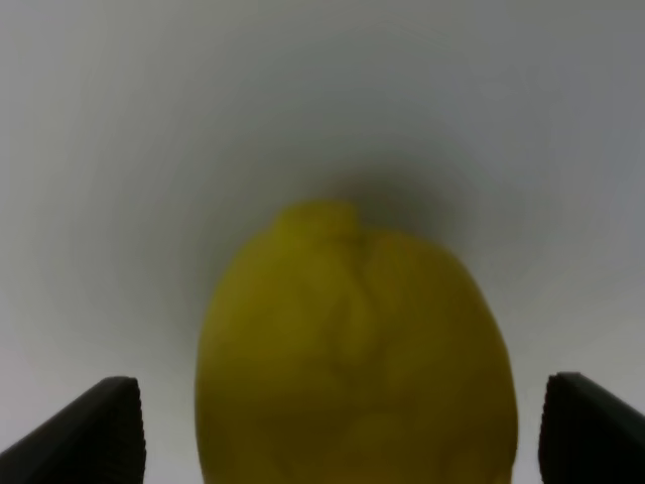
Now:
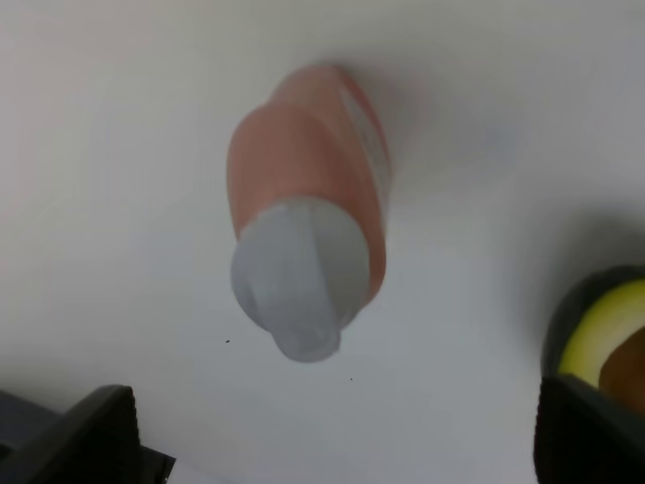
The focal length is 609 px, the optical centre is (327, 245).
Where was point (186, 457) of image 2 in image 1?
out of view
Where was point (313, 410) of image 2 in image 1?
out of view
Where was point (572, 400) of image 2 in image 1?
on the gripper
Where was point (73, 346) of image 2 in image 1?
out of view
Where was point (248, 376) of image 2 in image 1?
out of view
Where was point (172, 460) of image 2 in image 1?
out of view
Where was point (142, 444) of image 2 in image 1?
on the gripper
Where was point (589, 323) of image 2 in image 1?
out of view
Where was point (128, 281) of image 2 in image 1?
out of view
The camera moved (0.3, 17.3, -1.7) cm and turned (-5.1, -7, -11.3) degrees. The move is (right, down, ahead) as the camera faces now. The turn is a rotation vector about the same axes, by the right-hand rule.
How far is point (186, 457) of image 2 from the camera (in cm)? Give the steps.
In image 1: out of view, so can't triangulate
Depth: about 28.1 cm
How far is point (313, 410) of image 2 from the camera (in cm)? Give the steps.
In image 1: out of view, so can't triangulate
Depth: about 27.1 cm
